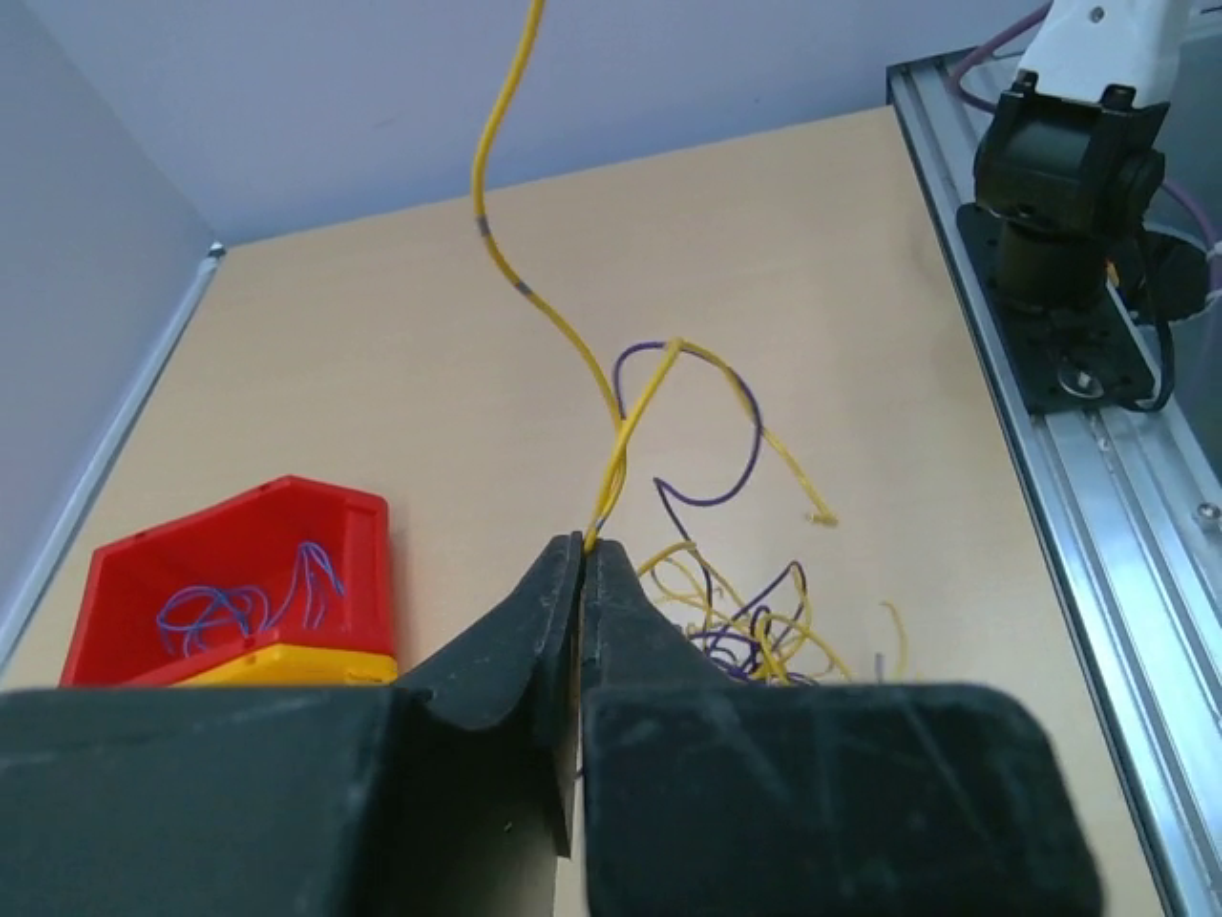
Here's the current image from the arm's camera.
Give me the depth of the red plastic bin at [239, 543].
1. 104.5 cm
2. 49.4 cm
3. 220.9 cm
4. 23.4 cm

2.

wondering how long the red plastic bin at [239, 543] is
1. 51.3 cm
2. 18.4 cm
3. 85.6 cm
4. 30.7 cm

2.

